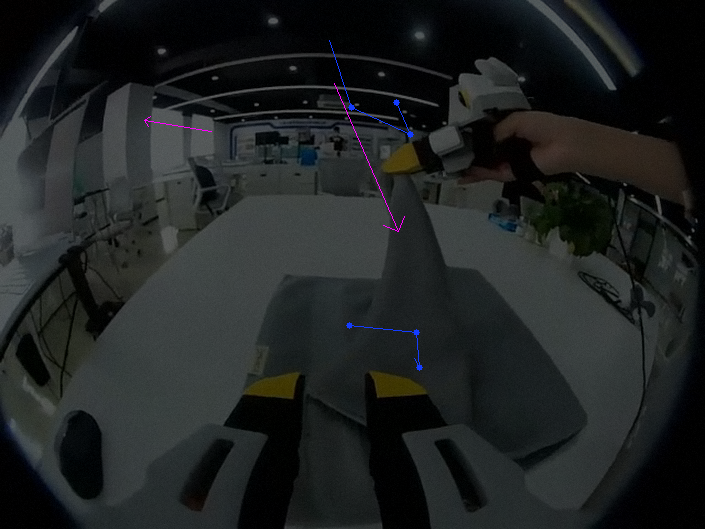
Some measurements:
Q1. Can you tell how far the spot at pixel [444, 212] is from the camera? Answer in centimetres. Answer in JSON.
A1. {"estimate_cm": 94.7}

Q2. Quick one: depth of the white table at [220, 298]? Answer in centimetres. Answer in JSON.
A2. {"estimate_cm": 30.7}

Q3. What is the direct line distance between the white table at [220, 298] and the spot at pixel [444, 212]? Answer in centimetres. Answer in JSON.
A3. {"estimate_cm": 94.0}

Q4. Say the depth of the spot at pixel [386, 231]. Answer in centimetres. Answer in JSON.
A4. {"estimate_cm": 61.3}

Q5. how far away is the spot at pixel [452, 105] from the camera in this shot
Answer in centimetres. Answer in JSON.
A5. {"estimate_cm": 302.0}

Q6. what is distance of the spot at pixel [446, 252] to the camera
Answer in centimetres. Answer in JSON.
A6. {"estimate_cm": 52.2}

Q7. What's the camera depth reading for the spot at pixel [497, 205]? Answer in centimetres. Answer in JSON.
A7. {"estimate_cm": 92.8}

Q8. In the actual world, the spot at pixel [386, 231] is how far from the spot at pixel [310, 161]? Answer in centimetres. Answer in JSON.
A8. {"estimate_cm": 292.1}

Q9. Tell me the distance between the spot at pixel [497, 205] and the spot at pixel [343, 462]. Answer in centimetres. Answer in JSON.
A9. {"estimate_cm": 117.8}

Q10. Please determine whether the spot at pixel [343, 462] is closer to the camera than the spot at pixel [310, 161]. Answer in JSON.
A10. {"estimate": true}

